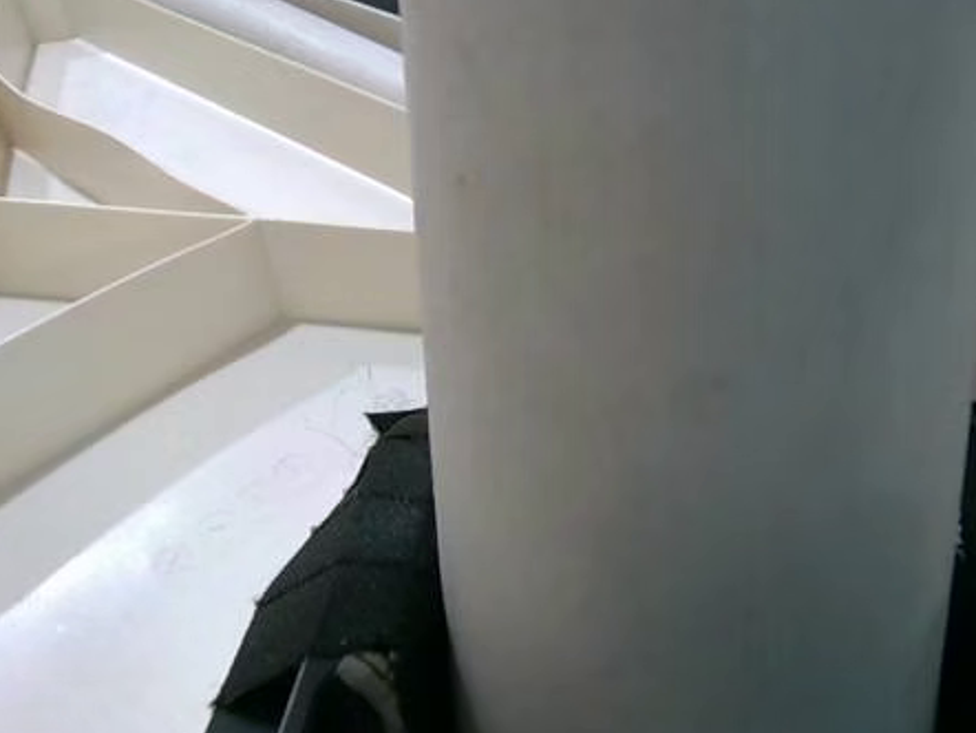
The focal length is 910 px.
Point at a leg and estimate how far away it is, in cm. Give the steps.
Pixel: (696, 347)
Opposite edges: (425, 326), (972, 326)
Apparent size = 972 - 425 = 547 px
True size ~ 3.5 cm
Distance = focal length * true size / apparent size = 910 * 3.5 / 547 = 5.8 cm
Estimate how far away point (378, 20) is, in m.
0.332
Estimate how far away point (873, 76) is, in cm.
5.5
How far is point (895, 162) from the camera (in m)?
0.055
